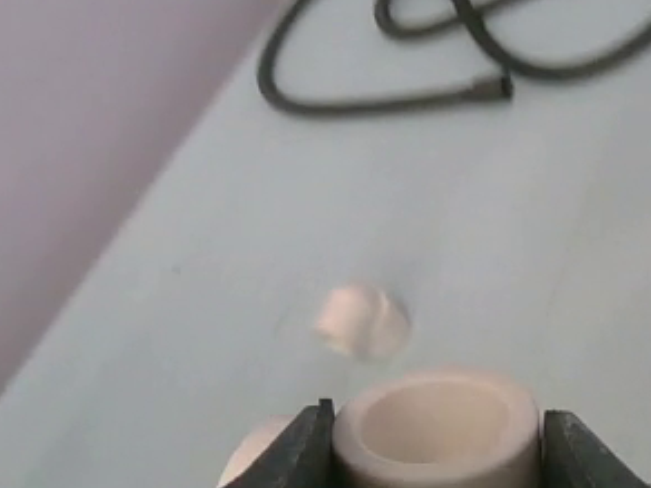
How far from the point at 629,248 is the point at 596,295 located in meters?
0.04

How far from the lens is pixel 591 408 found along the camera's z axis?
1.525 ft

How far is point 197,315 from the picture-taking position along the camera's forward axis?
69.0 centimetres

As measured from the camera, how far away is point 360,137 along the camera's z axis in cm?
71.4

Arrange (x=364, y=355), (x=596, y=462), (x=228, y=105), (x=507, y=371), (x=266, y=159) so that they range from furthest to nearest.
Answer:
1. (x=228, y=105)
2. (x=266, y=159)
3. (x=364, y=355)
4. (x=507, y=371)
5. (x=596, y=462)

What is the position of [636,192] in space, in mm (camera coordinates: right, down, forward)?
(195, -33, 534)

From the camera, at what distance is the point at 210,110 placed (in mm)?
853

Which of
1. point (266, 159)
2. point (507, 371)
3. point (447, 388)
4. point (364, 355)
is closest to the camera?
point (447, 388)

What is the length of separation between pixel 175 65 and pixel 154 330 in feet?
0.98

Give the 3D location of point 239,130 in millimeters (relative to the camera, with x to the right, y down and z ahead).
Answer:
(-74, -99, 808)

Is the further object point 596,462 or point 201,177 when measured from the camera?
point 201,177

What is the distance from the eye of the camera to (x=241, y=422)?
600mm

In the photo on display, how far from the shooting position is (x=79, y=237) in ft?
2.77

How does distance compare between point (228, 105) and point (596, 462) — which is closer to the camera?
point (596, 462)

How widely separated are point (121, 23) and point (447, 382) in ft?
2.49

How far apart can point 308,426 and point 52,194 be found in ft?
2.40

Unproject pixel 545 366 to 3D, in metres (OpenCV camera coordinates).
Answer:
(0.128, 0.072, 0.497)

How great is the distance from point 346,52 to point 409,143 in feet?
0.50

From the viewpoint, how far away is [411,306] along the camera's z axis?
58.0 cm

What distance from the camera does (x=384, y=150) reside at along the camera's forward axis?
686mm

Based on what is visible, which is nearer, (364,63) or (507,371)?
(507,371)

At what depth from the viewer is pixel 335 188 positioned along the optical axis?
0.69m

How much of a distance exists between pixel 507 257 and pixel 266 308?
190 millimetres
